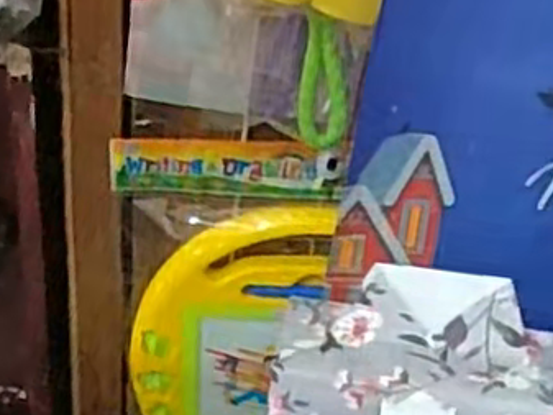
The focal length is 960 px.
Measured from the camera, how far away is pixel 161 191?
72.4 centimetres

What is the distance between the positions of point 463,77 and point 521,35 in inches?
1.36

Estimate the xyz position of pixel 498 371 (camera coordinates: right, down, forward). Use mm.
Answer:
(95, 73, 446)

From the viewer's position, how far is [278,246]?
0.749m

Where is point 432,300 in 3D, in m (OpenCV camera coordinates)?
(0.068, 0.043, 0.454)

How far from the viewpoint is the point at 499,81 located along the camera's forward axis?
0.561 meters

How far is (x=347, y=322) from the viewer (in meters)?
0.456

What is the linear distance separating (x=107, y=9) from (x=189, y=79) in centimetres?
7.6

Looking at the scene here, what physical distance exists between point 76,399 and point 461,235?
0.401 meters

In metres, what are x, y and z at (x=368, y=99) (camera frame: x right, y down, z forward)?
(0.048, -0.059, 0.559)

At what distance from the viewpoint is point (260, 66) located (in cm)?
68.7

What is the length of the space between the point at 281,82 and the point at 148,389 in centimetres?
28.5

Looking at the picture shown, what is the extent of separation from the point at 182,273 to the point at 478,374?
0.349 meters

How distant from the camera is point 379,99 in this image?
1.834 feet

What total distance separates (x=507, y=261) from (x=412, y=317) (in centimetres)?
15.9

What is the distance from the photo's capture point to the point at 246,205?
73.3 centimetres

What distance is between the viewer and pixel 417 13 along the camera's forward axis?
0.539m

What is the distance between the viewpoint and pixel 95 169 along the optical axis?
2.357 ft
